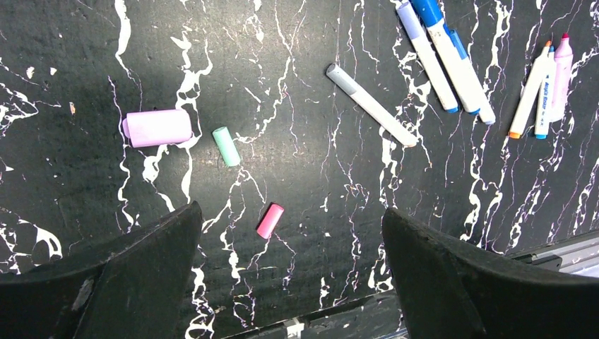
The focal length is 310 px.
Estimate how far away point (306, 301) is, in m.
0.332
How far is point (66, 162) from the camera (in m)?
0.209
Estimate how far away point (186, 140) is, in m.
0.220
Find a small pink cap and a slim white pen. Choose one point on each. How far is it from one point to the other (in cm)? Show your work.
Small pink cap: at (273, 215), depth ≈ 27.7 cm
Slim white pen: at (337, 75), depth ≈ 25.6 cm
Gap in the image plane ≈ 13.2 cm
Depth gap = 27.7 − 25.6 = 2.1 cm
Total distance = √(gap in the image plane² + depth gap²) = √(13.2² + 2.1²) = 13.4 cm
